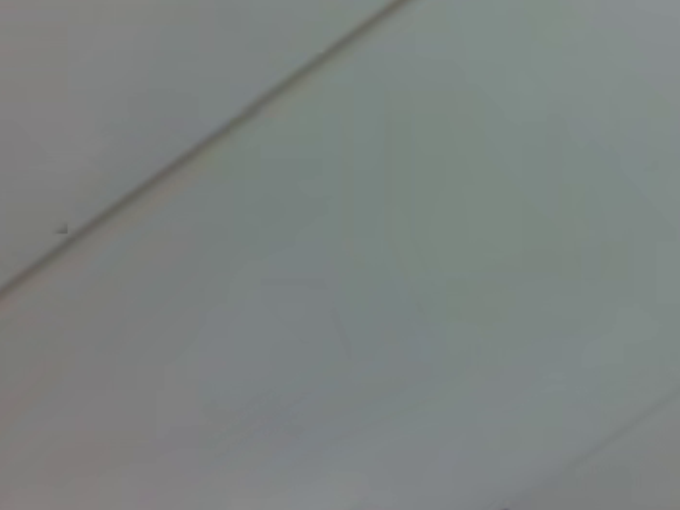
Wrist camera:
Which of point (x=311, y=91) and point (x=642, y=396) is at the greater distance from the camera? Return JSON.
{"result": "point (x=642, y=396)"}
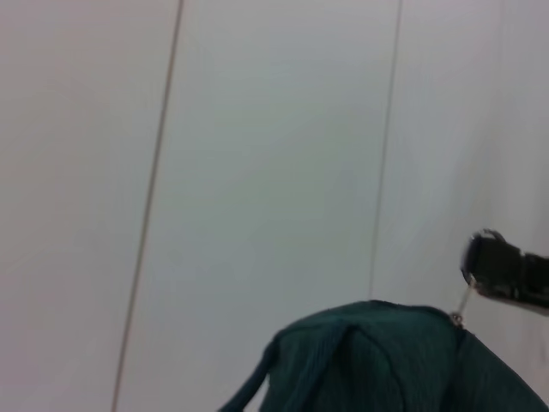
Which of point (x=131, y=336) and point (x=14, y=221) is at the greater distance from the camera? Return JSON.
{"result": "point (x=131, y=336)"}
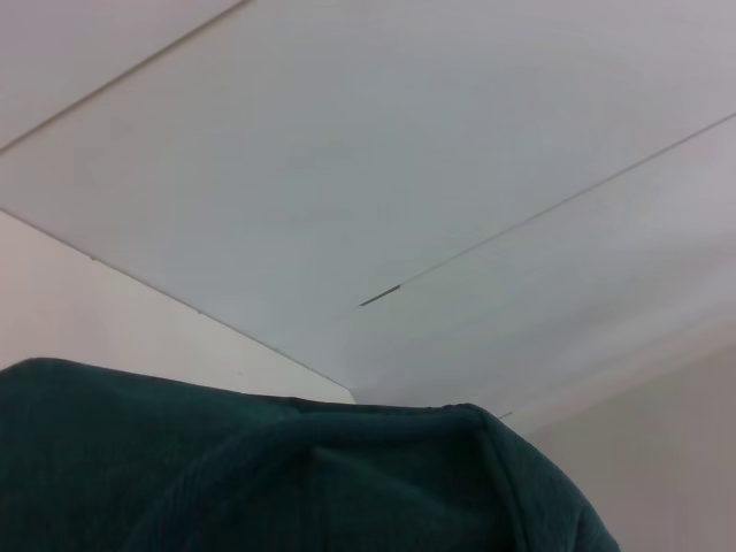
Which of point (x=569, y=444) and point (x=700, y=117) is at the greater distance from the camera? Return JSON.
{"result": "point (x=569, y=444)"}
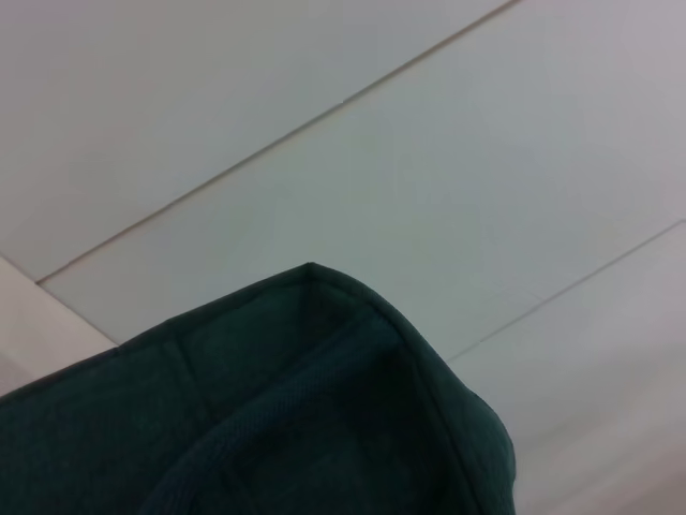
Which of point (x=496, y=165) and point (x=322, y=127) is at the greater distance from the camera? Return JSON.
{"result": "point (x=496, y=165)"}
